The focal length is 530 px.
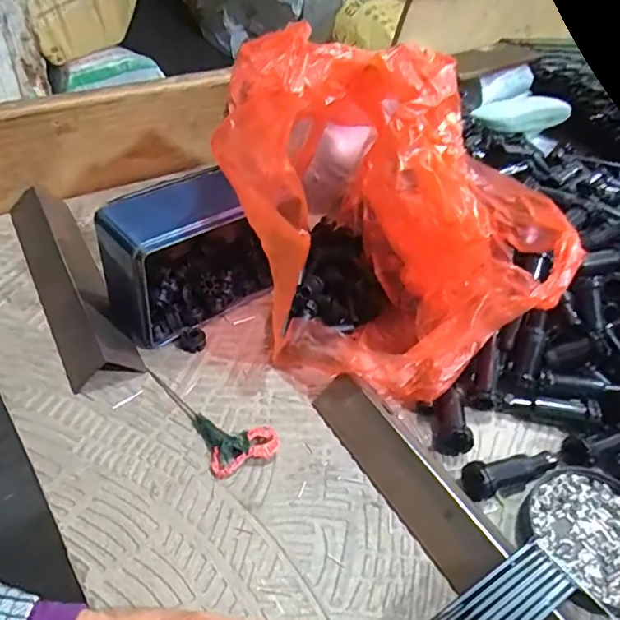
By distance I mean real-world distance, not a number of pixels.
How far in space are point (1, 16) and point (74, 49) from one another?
34.7cm

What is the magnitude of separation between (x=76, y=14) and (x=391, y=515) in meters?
2.328

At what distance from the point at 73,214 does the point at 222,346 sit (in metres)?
0.237

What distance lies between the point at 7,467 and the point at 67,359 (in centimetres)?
97.3

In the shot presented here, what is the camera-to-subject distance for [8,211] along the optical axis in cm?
51.5

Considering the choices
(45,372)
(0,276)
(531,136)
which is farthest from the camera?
(531,136)

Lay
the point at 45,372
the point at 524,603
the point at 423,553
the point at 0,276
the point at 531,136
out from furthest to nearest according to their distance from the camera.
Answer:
1. the point at 531,136
2. the point at 0,276
3. the point at 45,372
4. the point at 423,553
5. the point at 524,603

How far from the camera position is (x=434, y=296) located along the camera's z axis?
39.8cm

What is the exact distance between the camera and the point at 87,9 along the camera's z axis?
205.6 centimetres

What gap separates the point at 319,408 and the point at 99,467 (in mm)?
148

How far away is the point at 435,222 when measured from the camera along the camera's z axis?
0.383 metres

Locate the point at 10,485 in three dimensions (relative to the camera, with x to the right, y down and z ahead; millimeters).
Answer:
(-656, 385, 1162)

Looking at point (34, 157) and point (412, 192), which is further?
point (34, 157)

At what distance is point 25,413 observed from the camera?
0.352m

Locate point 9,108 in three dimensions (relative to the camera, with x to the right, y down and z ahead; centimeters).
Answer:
(-26.3, -17.6, 46.4)

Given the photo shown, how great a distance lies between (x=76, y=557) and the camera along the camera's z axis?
0.289 m

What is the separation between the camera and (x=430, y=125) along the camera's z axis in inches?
15.94

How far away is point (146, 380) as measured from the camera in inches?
15.11

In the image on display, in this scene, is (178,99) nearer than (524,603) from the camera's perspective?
No

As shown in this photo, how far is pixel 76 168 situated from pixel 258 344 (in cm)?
27.4

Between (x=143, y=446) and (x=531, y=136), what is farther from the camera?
(x=531, y=136)

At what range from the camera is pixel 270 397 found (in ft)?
1.263

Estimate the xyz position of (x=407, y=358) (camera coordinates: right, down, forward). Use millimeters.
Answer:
(70, 34, 380)
